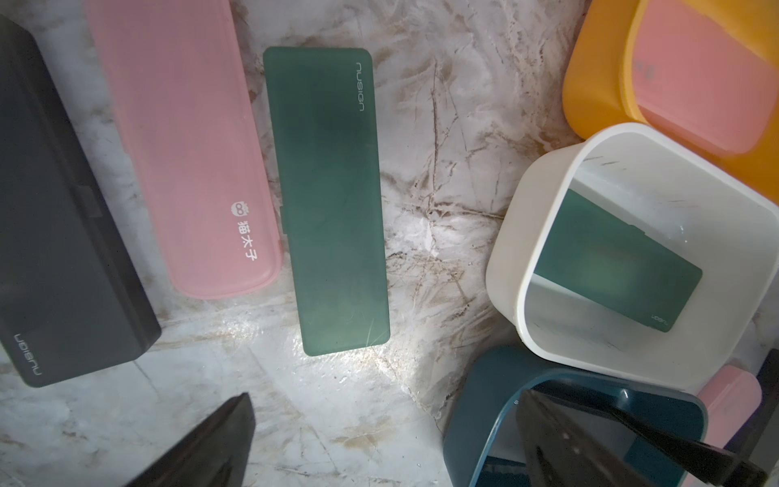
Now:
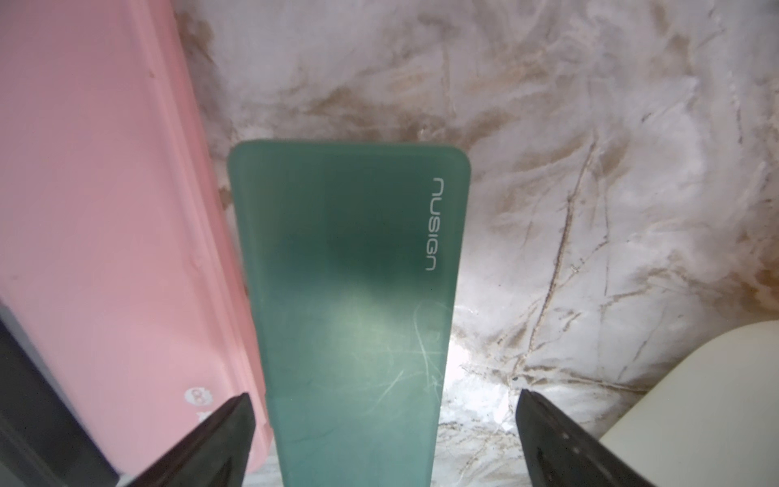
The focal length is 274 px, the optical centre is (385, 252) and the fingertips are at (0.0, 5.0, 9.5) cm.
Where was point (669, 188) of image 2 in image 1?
[478, 86]
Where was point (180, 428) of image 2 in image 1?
[226, 237]
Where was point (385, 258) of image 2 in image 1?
[339, 105]
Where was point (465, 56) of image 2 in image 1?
[367, 22]
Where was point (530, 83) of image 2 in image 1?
[399, 35]
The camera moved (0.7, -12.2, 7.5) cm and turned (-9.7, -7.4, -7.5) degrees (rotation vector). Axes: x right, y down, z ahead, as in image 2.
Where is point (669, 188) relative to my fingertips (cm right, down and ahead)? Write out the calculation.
Match in image 1: (478, 86)
Lens distortion: small, but non-square pixels can throw off triangulation
Estimated depth ≈ 10.7 cm
Right of the camera = (x − centre x) × depth / focal length = (669 − 385) × 10.7 / 274 = 11.1 cm
Down from the camera = (y − centre y) × depth / focal length = (188 − 252) × 10.7 / 274 = -2.5 cm
From the fingertips = (right, down, depth) − fingertips = (11.1, -2.5, 10.7) − (0.0, 5.0, 9.5) = (11.1, -7.5, 1.2) cm
Between the fingers? no
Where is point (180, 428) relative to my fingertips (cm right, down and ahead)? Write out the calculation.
Match in image 1: (226, 237)
Lens distortion: small
With the camera's turn undone = (226, 237) rotated by (9.7, 7.4, 7.5) degrees = (272, 174)
Parallax in y = 174 − 428 = -254 px
Pixels from centre = 174 − 252 = -78 px
Depth = (focal length × move down − pixels from centre × move ahead) / parallax = (274 × (-12.2) − (-78) × 7.5) / (-254) = (-3342.8 − (-585)) / (-254) = -2757.8 / (-254) = 10.9 cm
Right of the camera ≈ -8.2 cm
Down from the camera ≈ 6.5 cm
From the fingertips = (right, down, depth) − fingertips = (-8.2, 6.5, 10.9) − (0.0, 5.0, 9.5) = (-8.2, 1.5, 1.4) cm
Between the fingers? no
